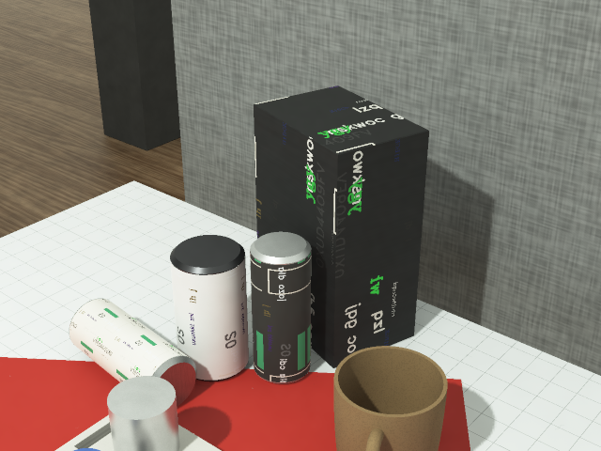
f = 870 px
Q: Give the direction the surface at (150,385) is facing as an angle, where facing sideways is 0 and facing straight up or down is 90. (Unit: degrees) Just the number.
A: 90
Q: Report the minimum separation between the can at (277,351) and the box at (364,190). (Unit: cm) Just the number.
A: 1.4
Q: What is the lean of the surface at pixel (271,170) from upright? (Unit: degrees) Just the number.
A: 0
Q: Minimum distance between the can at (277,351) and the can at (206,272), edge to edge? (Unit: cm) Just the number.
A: 0.6
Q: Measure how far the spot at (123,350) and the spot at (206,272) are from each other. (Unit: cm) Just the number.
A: 10.5
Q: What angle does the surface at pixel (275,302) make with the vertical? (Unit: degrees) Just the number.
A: 0
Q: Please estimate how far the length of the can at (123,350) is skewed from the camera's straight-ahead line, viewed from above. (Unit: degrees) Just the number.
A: 44
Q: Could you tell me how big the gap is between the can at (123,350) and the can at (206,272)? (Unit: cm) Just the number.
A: 0.7
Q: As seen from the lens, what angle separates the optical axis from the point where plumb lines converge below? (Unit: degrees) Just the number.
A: 62
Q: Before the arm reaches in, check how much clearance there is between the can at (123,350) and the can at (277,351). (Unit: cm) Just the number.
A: 5.7
